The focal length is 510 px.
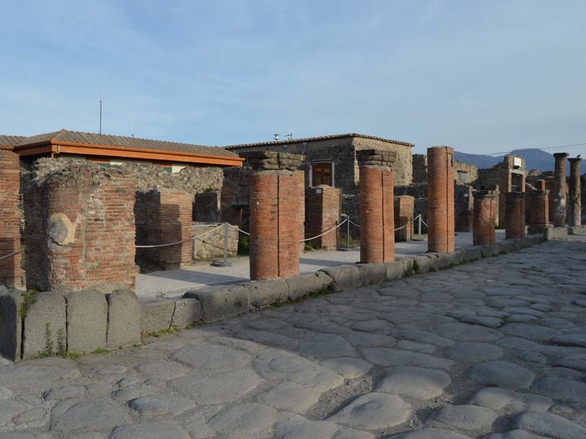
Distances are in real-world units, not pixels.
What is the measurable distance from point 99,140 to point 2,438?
16342 mm

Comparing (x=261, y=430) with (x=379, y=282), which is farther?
(x=379, y=282)

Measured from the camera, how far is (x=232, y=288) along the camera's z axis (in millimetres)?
5904

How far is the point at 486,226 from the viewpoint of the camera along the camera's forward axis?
1213 centimetres

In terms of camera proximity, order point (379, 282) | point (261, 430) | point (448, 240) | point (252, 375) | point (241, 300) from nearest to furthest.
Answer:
point (261, 430)
point (252, 375)
point (241, 300)
point (379, 282)
point (448, 240)

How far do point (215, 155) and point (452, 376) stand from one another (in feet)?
59.4

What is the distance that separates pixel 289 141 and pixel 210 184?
851 cm

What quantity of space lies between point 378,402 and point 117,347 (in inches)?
96.3

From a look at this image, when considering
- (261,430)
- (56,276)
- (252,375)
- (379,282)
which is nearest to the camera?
(261,430)

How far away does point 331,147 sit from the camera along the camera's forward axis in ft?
84.2

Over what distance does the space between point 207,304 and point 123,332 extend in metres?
1.14

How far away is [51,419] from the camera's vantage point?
304 centimetres

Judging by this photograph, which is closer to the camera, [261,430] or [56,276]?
[261,430]

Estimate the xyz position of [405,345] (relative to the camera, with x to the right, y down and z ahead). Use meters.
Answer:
(1.02, 1.14, 4.60)

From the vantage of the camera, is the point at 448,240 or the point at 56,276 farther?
the point at 448,240

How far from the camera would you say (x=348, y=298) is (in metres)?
6.90

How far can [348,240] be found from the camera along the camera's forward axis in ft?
41.8

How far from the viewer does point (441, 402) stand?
3.32 metres

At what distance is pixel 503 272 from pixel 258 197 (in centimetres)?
509

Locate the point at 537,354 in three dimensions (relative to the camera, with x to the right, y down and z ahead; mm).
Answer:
(2057, 1133, 4273)

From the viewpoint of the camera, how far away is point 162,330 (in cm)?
508

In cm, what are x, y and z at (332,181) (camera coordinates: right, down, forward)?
(202, -193, 2580)

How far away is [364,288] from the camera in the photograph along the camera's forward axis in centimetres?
768
